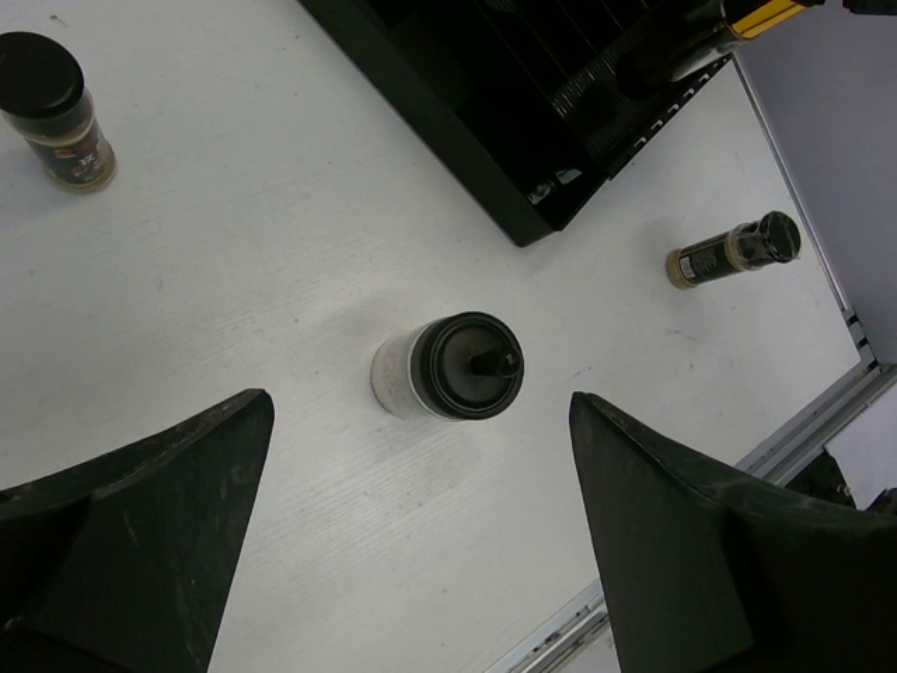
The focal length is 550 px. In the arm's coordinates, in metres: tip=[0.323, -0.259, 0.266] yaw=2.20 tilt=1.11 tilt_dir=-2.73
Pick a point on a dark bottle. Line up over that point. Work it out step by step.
Dark bottle: at (45, 98)
Where the gripper would land: (287, 426)
Error right in the picture: about -0.131 m
Error up in the picture: about 0.143 m
Picture right, in the arm's axes = (cos(yaw), sin(yaw)) = (cos(2.20), sin(2.20)) = (-0.589, 0.808)
Picture up, in the arm's axes = (-sin(yaw), cos(yaw)) = (-0.808, -0.589)
Move = error right * picture right + error up * picture up = -0.131 * (-0.589, 0.808) + 0.143 * (-0.808, -0.589) = (-0.038, -0.190) m
Target = tip + move = (0.323, -0.259) + (-0.038, -0.190) = (0.285, -0.449) m
Length of the move = sqrt((-0.038)^2 + (-0.190)^2) = 0.194 m
Lined up to begin with (within 0.02 m)? 0.194 >= 0.02, so no
